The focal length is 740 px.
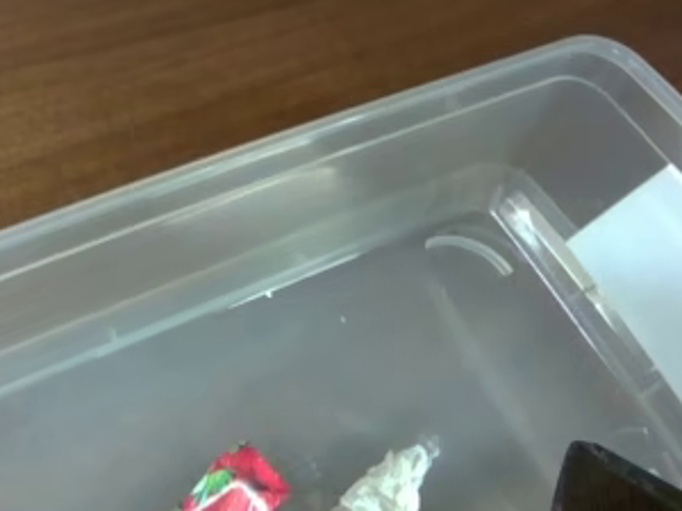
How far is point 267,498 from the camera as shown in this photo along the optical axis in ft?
0.839

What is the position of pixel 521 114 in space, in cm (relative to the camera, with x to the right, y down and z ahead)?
(6.6, -5.3, 29.0)

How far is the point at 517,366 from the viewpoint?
0.326 m

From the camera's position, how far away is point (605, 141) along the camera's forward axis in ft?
0.954

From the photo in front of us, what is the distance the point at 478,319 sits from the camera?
33.1 cm

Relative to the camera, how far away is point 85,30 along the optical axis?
35.0 centimetres

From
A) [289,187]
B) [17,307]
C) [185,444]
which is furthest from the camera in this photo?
[185,444]

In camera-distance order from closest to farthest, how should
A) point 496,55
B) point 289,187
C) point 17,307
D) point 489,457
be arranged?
point 17,307, point 289,187, point 489,457, point 496,55

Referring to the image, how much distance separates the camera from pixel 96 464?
0.853 ft

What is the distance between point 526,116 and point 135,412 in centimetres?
18.4

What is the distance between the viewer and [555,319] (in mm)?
340

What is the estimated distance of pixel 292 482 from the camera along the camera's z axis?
0.278m

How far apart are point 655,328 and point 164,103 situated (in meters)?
0.227

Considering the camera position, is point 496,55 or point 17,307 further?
point 496,55

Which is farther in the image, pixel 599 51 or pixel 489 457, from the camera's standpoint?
pixel 489 457

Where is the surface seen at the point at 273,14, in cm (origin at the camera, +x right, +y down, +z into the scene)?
(-3.6, -12.9, 38.7)

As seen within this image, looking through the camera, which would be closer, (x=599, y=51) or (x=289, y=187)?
(x=289, y=187)

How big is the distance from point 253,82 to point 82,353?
163 mm

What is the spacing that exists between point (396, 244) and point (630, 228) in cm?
9.0

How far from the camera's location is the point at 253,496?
0.828 feet

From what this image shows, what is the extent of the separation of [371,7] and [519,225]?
0.496ft

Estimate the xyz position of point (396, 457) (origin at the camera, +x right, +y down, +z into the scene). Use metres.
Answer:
(0.018, 0.070, 0.268)

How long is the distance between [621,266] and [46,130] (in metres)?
0.247
